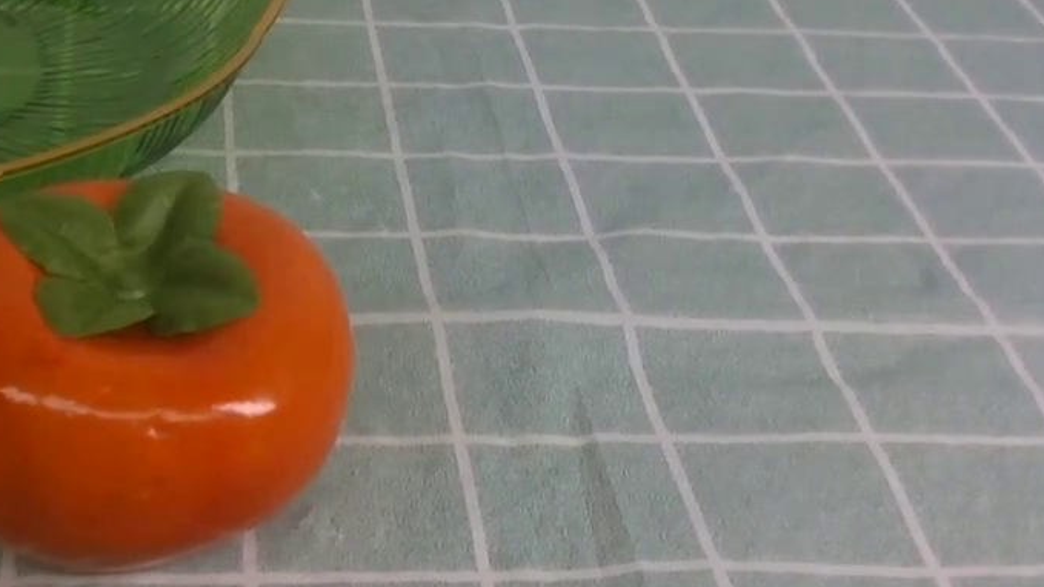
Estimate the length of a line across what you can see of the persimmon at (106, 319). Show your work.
True size ≈ 7.6 cm
Edge pixels: (73, 184), (167, 559)
Apparent size = √((167 − 73)² + (559 − 184)²) = 387 px
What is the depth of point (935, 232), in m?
0.39
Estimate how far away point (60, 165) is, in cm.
32.1
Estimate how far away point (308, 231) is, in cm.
36.6
